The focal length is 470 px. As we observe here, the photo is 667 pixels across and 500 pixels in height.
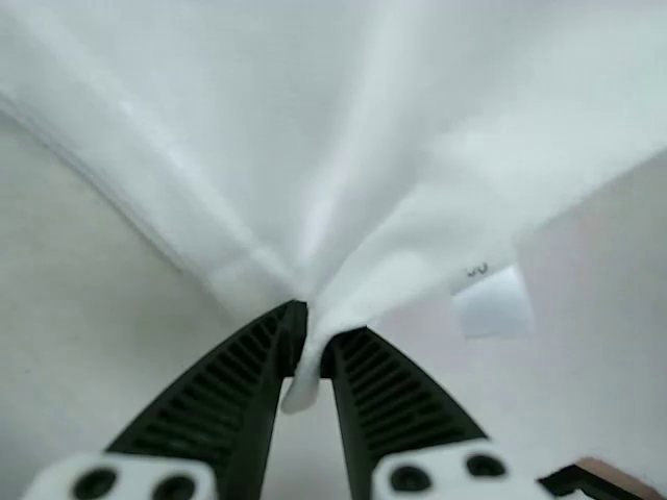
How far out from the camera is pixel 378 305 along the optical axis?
140mm

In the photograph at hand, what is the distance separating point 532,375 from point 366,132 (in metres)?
0.089

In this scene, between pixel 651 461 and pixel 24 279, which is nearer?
pixel 24 279

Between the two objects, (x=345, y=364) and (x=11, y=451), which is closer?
(x=345, y=364)

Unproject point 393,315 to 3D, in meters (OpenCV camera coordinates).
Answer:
(0.018, 0.020, 0.141)

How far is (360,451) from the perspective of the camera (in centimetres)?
9.1

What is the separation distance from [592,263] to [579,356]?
3.1 cm

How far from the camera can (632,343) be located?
141mm

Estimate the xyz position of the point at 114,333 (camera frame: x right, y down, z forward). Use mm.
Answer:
(-64, 25, 139)

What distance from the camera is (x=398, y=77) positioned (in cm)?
12.7

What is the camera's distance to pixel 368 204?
0.456 ft

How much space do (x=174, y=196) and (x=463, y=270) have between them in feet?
0.285

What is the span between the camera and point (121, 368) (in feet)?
0.470

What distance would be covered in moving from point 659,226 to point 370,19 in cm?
9.3

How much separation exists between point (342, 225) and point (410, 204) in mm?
21

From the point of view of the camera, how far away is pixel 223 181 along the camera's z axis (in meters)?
0.134

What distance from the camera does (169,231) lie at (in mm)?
128

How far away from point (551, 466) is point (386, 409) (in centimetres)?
9.7

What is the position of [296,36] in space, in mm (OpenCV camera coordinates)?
(-9, -50, 110)

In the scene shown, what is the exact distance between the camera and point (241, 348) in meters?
0.116
